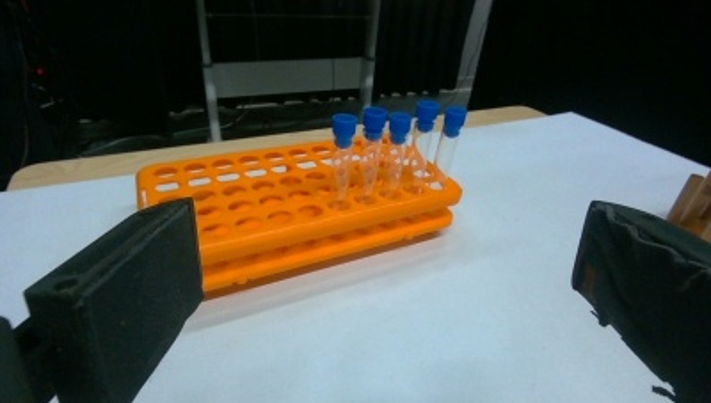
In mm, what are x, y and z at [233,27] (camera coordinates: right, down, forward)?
(-572, -818, 1793)

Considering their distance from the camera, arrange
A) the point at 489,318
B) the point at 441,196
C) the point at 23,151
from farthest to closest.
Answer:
the point at 23,151 > the point at 441,196 > the point at 489,318

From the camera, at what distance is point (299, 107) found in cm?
229.0

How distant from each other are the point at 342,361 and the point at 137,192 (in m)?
0.19

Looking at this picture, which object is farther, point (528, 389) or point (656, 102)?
point (656, 102)

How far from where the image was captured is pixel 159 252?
7.1 cm

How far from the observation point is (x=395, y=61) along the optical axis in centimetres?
244.9

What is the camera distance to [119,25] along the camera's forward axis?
4.632 feet

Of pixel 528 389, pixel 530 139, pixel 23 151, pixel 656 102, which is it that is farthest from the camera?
pixel 23 151

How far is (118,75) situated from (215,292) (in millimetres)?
1654

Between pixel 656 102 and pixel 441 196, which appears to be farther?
pixel 656 102

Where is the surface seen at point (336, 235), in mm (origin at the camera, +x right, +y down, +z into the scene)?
(-14, 26, 294)

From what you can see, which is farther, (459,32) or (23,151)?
(459,32)

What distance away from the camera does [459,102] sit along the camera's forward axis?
8.718 ft

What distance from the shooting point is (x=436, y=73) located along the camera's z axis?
103.90 inches

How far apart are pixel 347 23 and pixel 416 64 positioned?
630 millimetres

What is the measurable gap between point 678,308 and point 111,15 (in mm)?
1797

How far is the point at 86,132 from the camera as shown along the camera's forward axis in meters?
1.82

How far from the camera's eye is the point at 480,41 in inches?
104.10

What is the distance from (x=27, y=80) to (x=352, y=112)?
1.49 m

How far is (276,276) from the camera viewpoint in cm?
28.8

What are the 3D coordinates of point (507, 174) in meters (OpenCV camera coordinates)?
(0.180, -0.032, 0.459)

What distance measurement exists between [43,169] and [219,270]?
31.5cm
